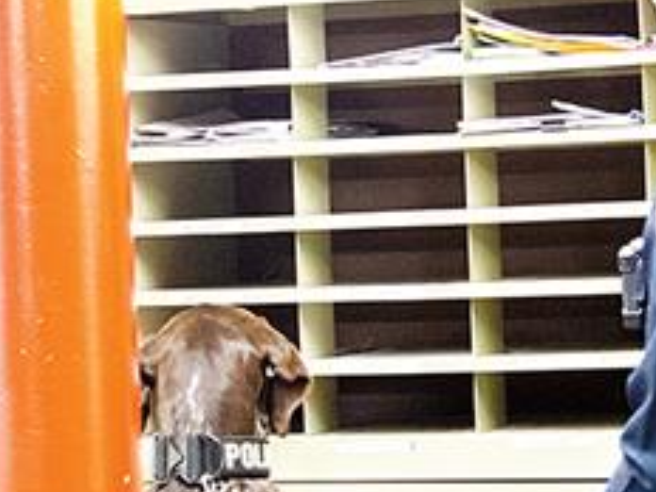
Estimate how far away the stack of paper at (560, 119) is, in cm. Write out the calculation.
Endpoints: (458, 122), (643, 115)
Actual span ≈ 32.6 cm
Span in pixels = sqrt((643 - 458)^2 + (122 - 115)^2) = 185 px
Focal length ≈ 2360 px
Distance = focal length * actual span / span in pixels = 2360 * 32.6 / 185 = 415.9 cm
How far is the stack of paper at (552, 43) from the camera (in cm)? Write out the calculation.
Endpoints: (461, 14), (644, 46)
Actual span ≈ 33.0 cm
Span in pixels = sqrt((644 - 461)^2 + (46 - 14)^2) = 186 px
Distance = focal length * actual span / span in pixels = 2360 * 33.0 / 186 = 418.7 cm
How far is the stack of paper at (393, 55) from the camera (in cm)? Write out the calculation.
Endpoints: (327, 67), (460, 45)
Actual span ≈ 24.3 cm
Span in pixels = sqrt((460 - 327)^2 + (67 - 45)^2) = 135 px
Distance = focal length * actual span / span in pixels = 2360 * 24.3 / 135 = 424.8 cm
